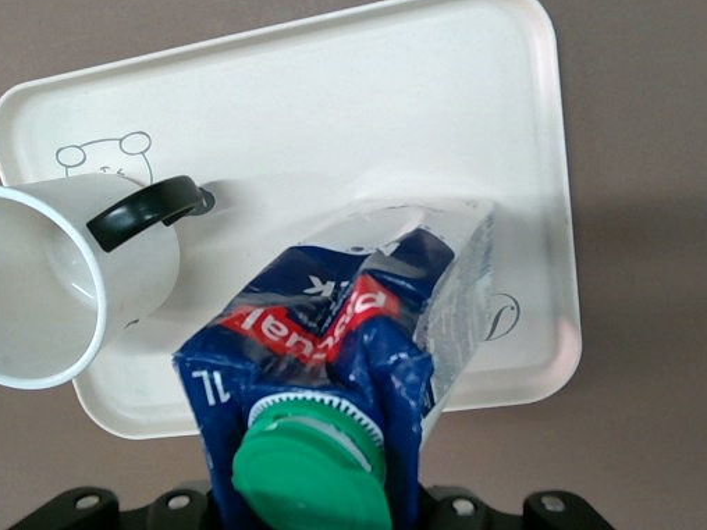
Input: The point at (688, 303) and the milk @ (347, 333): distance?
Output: Around 25.8 cm.
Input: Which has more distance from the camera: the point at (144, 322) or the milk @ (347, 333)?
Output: The point at (144, 322) sits farther back.
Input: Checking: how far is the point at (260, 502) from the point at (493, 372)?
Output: Looks like 23.3 cm.
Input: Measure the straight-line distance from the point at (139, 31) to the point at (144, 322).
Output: roughly 16.8 cm
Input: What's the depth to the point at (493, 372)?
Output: 30.9 cm from the camera.
